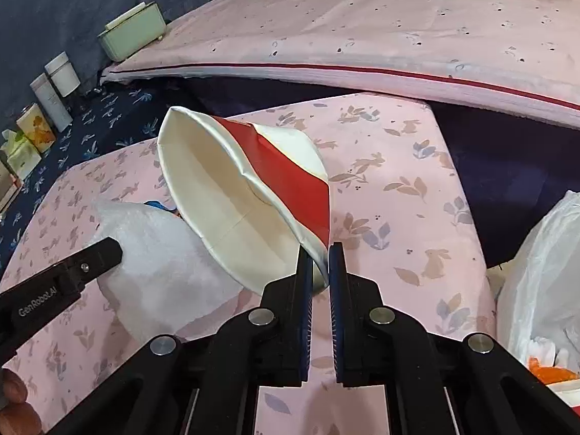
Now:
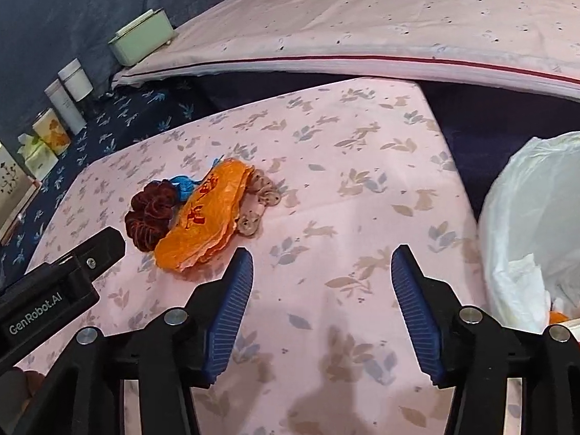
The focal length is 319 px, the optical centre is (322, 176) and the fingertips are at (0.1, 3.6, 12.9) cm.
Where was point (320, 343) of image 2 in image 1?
[301, 428]
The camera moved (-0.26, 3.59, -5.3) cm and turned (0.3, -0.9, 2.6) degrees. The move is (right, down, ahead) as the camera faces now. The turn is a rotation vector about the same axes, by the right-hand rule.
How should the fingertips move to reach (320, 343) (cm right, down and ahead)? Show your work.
Same point in image 1: (301, 428)
Lens distortion: too large to triangulate
Estimated depth: about 19.2 cm
Right of the camera: about -0.1 cm
Down from the camera: about 11.1 cm
Offset = (right, down, depth) - fingertips = (-0.1, 11.1, 19.2) - (0.1, 3.6, 12.9) = (-0.2, 7.5, 6.3) cm
Would the fingertips close on that exact spot? no
